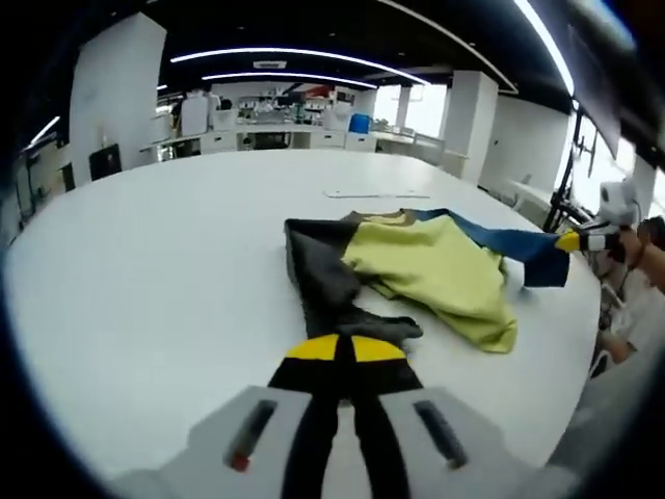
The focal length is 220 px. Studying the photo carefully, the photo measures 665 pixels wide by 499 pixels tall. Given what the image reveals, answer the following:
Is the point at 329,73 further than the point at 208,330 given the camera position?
Yes

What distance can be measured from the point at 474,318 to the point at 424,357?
0.07 metres

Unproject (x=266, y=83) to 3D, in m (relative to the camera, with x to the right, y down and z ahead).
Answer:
(-2.341, -4.983, 5.145)

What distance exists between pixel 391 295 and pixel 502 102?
6.05 metres

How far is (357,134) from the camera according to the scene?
2.33 m

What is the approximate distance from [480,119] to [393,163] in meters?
4.10

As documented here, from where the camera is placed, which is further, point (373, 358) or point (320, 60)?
point (320, 60)

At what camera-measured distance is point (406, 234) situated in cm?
33.6

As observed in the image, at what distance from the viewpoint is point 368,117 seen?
2.42 metres

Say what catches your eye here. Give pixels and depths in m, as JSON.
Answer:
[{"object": "white counter", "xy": [156, 259], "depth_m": 0.230}]

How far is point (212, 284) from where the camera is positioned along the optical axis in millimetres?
220

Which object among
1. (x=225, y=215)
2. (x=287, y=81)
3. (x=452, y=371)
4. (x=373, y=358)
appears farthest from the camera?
(x=287, y=81)

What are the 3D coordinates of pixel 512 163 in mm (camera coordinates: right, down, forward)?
(3886, -1848, 3622)

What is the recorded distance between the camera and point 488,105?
3135 millimetres

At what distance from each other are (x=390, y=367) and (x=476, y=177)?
509.7 centimetres

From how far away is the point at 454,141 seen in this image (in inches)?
150.17

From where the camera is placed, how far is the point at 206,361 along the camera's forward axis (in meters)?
0.14

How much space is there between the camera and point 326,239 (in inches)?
12.01
